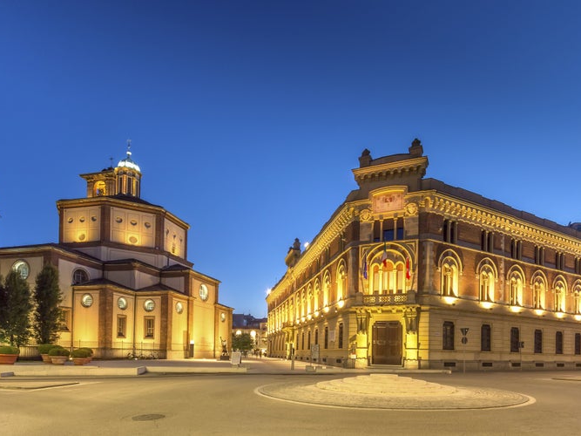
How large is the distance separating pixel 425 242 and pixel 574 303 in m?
24.9

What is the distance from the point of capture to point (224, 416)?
577 inches

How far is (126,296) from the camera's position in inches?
2271

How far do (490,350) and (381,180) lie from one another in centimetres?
1742

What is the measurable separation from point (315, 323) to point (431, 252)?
2105 cm

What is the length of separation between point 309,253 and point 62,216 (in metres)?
30.7

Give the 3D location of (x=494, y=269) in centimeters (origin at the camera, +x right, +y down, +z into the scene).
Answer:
(1812, 453, 4575)

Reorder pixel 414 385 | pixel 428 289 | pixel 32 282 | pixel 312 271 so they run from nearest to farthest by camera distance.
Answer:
pixel 414 385, pixel 428 289, pixel 32 282, pixel 312 271

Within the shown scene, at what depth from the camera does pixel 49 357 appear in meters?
36.7

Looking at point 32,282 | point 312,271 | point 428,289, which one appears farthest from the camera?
point 312,271

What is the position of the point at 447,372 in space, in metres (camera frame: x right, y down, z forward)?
(11.34, 11.18, 37.31)

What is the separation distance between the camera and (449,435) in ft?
39.6

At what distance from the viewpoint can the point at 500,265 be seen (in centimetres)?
4617

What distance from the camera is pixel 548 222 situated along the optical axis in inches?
2094

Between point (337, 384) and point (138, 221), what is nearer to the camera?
point (337, 384)

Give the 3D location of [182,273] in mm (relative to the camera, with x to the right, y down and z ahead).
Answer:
(-13212, 6783, 64186)

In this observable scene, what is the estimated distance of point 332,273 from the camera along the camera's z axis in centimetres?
5153

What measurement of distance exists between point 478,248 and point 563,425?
3265 cm

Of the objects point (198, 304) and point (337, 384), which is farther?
point (198, 304)

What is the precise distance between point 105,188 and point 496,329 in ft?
179

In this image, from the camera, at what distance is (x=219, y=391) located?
70.9 feet

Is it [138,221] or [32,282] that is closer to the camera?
[32,282]

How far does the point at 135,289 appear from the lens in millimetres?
59717
